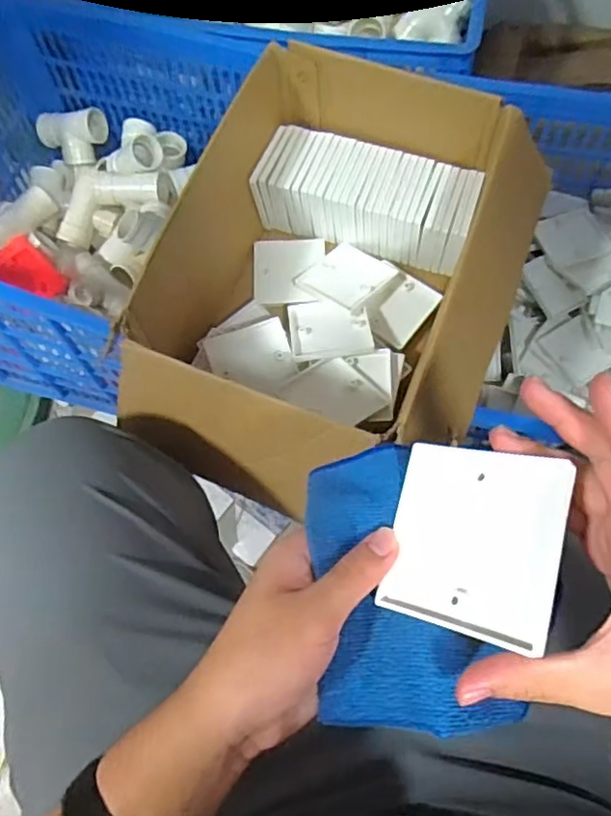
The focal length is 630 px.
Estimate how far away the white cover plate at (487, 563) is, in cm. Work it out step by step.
Opposite edges: (496, 451), (463, 634)
Real size ≈ 8.8 cm
Apparent size = √((496 - 463)² + (634 - 451)²) = 186 px
Distance = focal length · real size / apparent size = 630 · 8.8 / 186 = 29.8 cm
